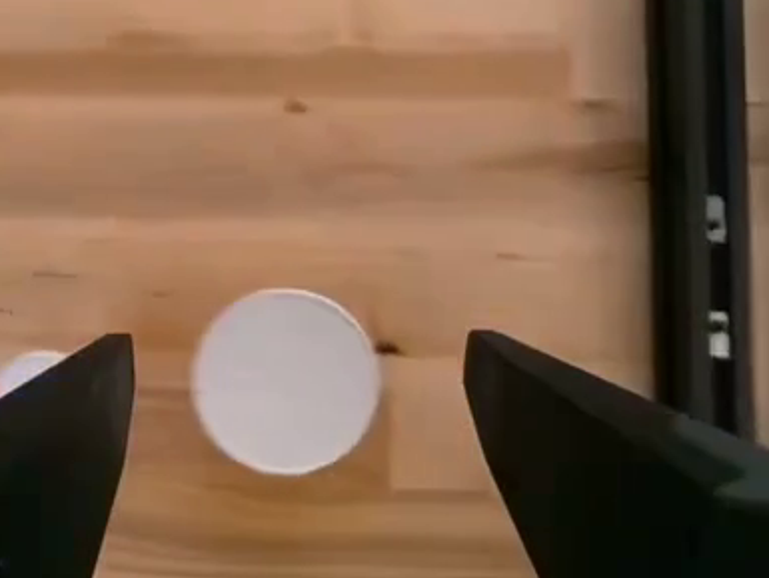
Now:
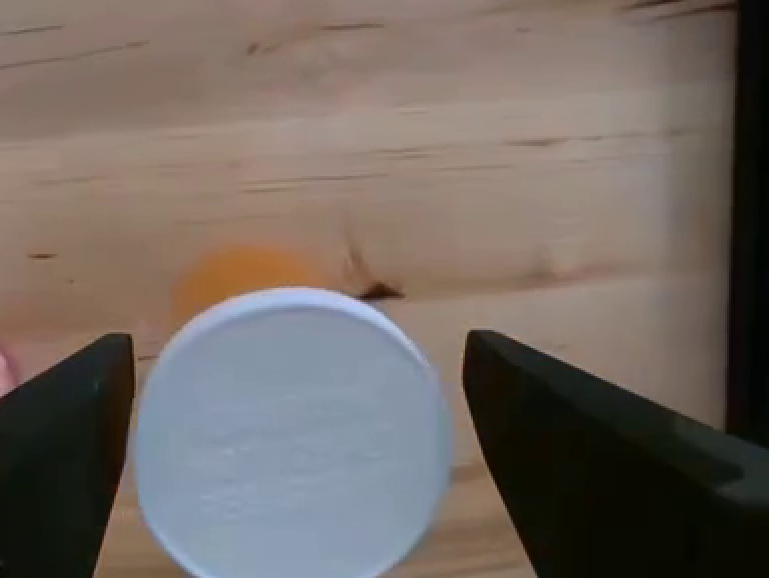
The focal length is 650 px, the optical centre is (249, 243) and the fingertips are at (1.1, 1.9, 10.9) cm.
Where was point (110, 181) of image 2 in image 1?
[211, 251]
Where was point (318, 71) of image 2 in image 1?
[357, 196]
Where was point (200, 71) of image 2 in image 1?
[280, 189]
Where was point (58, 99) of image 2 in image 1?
[184, 196]
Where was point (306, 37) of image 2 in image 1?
[351, 174]
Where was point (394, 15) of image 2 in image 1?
[409, 164]
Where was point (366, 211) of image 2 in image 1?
[385, 290]
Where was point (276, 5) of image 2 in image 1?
[332, 153]
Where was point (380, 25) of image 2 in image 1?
[401, 171]
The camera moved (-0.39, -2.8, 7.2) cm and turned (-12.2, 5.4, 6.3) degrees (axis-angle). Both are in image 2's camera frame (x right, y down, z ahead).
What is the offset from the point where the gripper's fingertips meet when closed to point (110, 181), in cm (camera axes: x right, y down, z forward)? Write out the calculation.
Match in image 1: (211, 251)
Lens distortion: small
Without the rotation = (211, 251) rotated by (12.2, -5.4, -6.3) degrees = (141, 118)
Parallax in y = 118 − 181 = -63 px
Pixels from centre = 118 − 243 = -125 px
Depth = (focal length × move down − pixels from centre × move ahead) ÷ parallax = (650 × (-2.8) − (-125) × 7.2) ÷ (-63) = (-1820 − (-900)) ÷ (-63) = -920 ÷ (-63) = 14.6 cm
Right of the camera = (x − centre x) × depth ÷ focal length = (110 − 249) × 14.6 ÷ 650 = -3.1 cm
Down from the camera = (y − centre y) × depth ÷ focal length = (181 − 243) × 14.6 ÷ 650 = -1.4 cm
From the fingertips = (right, down, depth) − fingertips = (-3.1, -1.4, 14.6) − (1.1, 1.9, 10.9) = (-4.2, -3.3, 3.7) cm
Between the fingers? no
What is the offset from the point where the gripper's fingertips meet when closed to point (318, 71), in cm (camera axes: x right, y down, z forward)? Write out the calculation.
Match in image 1: (357, 196)
Lens distortion: small
Without the rotation = (357, 196) rotated by (12.2, -5.4, -6.3) degrees = (284, 45)
Parallax in x = 284 − 318 = -34 px
Pixels from centre = 284 − 249 = 35 px
Depth = (focal length × move right − pixels from centre × move ahead) ÷ parallax = (650 × (-0.39) − 35 × 7.2) ÷ (-34) = (-253.5 − 252) ÷ (-34) = -505.5 ÷ (-34) = 14.9 cm
Right of the camera = (x − centre x) × depth ÷ focal length = (318 − 249) × 14.9 ÷ 650 = 1.6 cm
Down from the camera = (y − centre y) × depth ÷ focal length = (71 − 243) × 14.9 ÷ 650 = -3.9 cm
From the fingertips = (right, down, depth) − fingertips = (1.6, -3.9, 14.9) − (1.1, 1.9, 10.9) = (0.5, -5.8, 4.0) cm
Between the fingers? no
